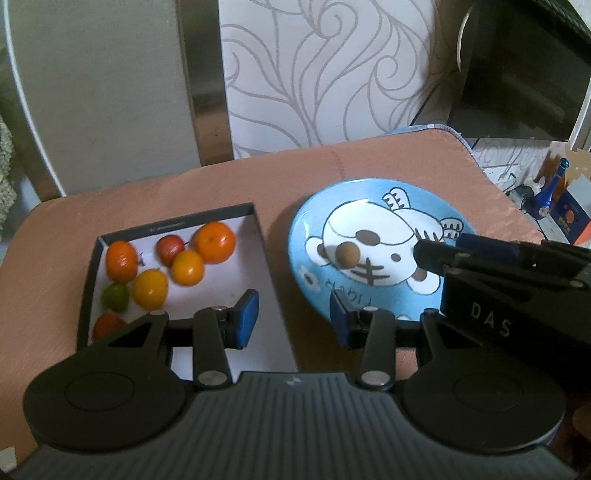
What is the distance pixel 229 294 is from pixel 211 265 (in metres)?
0.037

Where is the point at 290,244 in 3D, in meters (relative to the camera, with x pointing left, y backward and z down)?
(0.004, -0.243, 0.011)

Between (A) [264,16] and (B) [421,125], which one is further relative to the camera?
(B) [421,125]

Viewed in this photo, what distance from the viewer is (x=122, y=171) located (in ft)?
1.305

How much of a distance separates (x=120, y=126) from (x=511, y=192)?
1.378 m

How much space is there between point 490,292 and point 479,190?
1.247 feet

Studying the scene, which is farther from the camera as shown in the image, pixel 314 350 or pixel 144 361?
pixel 314 350

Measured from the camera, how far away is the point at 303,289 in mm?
211

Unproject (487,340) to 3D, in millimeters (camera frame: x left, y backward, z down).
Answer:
(-64, -70, 36)

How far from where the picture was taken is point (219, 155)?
434mm

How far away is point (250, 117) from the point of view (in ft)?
1.534

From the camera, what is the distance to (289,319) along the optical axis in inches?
8.97

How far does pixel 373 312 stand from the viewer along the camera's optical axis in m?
0.100

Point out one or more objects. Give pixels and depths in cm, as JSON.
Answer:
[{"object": "rounded table", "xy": [206, 192], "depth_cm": 34.6}, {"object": "white floor", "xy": [246, 269], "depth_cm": 25.8}, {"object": "large orange mandarin", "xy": [214, 241], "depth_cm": 24.7}, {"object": "small brown round fruit", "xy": [347, 254], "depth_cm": 25.0}]

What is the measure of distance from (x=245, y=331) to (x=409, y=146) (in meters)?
0.452

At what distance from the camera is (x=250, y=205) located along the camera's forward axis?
0.871 ft

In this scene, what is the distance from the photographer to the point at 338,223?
0.298 metres

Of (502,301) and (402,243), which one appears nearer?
(502,301)
